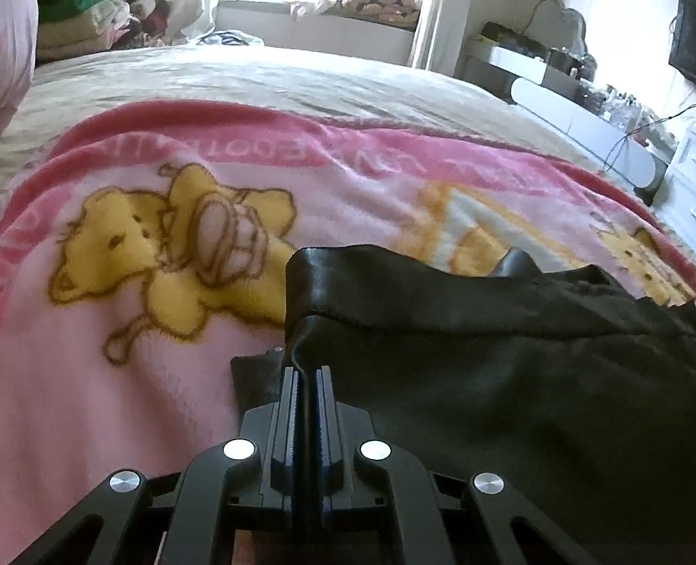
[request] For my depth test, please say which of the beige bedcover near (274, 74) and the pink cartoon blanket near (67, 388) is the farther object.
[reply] I think the beige bedcover.
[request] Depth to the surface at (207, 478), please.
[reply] About 0.060 metres.
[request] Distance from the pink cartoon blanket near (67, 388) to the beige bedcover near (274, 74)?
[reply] Approximately 0.853 metres.
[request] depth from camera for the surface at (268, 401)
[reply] Close to 0.157 metres.
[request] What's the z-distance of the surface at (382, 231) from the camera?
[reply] 0.298 metres, roughly.
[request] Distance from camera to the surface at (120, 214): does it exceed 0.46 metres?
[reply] No.
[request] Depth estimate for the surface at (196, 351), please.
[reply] Close to 0.175 metres.
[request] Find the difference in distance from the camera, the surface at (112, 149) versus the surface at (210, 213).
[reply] Depth difference is 0.064 metres.
